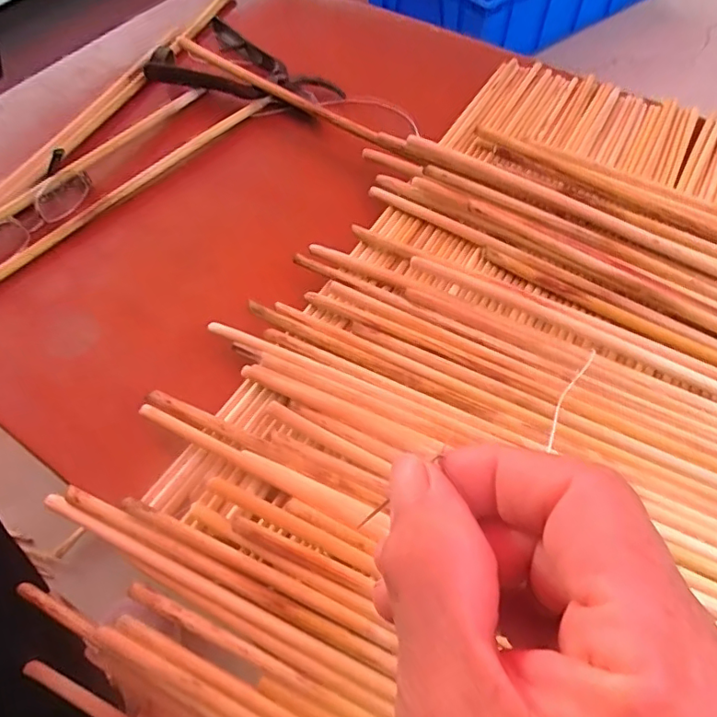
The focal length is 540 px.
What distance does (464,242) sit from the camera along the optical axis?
1.412 feet

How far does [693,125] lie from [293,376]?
441mm

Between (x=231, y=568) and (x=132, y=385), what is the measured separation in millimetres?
156

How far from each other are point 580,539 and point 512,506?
18 millimetres

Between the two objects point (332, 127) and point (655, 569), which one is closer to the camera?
point (655, 569)

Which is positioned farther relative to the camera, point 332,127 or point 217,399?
point 332,127

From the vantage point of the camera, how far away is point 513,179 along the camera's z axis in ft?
1.394

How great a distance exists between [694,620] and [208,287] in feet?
1.217

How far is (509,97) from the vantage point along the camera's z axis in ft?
1.742

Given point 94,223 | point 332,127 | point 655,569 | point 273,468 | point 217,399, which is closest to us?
point 655,569

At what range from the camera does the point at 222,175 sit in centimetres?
48.4

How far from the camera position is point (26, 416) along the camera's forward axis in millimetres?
356

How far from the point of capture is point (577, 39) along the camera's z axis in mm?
1314

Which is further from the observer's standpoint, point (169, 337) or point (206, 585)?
point (169, 337)

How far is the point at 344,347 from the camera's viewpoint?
0.362 m

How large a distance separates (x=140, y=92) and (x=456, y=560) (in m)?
0.585

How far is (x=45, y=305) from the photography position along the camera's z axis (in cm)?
40.4

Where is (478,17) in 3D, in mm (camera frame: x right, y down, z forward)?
(243, -694, 1103)

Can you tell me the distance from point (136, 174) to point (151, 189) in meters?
0.020

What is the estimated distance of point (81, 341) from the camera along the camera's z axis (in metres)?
0.385

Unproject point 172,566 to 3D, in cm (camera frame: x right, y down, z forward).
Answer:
(-9.9, 11.1, 28.8)

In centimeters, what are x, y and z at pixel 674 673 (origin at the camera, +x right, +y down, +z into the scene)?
(5.1, 5.1, 8.8)

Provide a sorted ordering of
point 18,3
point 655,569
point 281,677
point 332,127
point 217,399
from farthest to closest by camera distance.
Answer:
1. point 18,3
2. point 332,127
3. point 217,399
4. point 281,677
5. point 655,569
